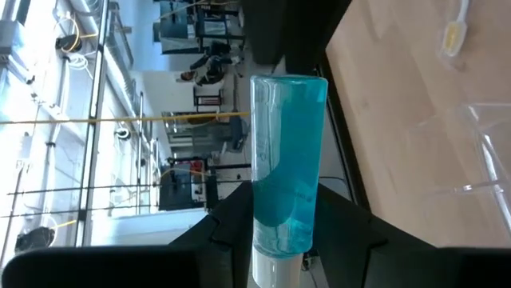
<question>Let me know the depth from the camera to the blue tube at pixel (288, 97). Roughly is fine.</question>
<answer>Approx. 8 centimeters</answer>
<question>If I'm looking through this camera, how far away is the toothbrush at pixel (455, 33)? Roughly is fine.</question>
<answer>Approx. 26 centimeters</answer>
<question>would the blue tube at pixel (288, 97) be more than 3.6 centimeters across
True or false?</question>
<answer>False</answer>
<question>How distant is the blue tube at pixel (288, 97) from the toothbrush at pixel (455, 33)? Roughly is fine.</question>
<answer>Approx. 28 centimeters</answer>
